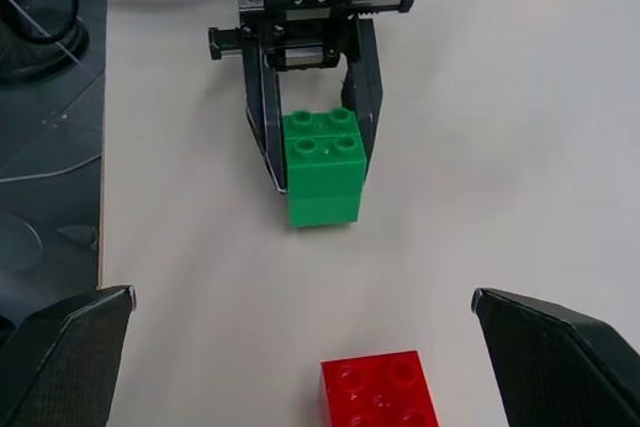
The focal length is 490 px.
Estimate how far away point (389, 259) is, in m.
0.205
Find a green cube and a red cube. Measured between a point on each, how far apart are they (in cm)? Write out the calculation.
Green cube: at (323, 168), depth ≈ 18.5 cm
Red cube: at (379, 415), depth ≈ 13.6 cm
Gap across the image ≈ 7.9 cm
Depth gap = 18.5 − 13.6 = 4.9 cm
Straight-line distance = √(gap across the image² + depth gap²) = √(7.9² + 4.9²) = 9.3 cm
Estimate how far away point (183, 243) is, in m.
0.218
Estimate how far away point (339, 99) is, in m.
0.261
